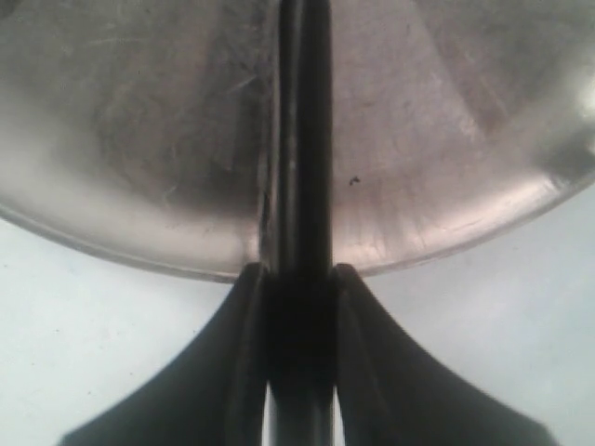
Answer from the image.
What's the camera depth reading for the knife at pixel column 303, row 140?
Looks like 111 mm.

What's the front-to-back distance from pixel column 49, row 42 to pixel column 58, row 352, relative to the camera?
Approximately 49 mm.

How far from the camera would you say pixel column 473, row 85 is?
I'd say 131 mm.

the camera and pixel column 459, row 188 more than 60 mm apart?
Yes

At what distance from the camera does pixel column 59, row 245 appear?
Looks like 143 mm.

